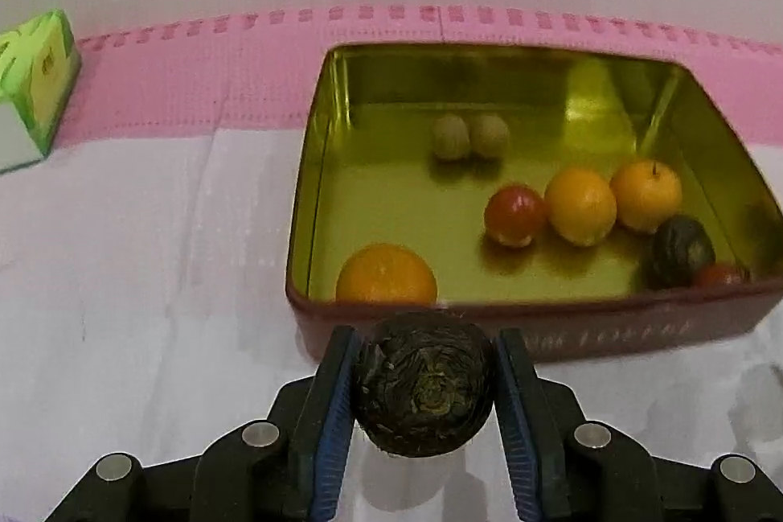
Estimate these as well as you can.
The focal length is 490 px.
- From where the camera stands, is the dark wrinkled fruit @ 424,385 or the red fruit @ 514,215 closer?
- The dark wrinkled fruit.
- 0.042 metres wide hole, the red fruit @ 514,215 pass or not
Yes or no?
- Yes.
- Is the green tissue box or is the red toffee tin the farther one from the camera?
- The green tissue box.
- Please compute the straight-line distance between the dark wrinkled fruit @ 424,385 and the green tissue box @ 8,96. No need to be exact.
- Approximately 0.33 metres.
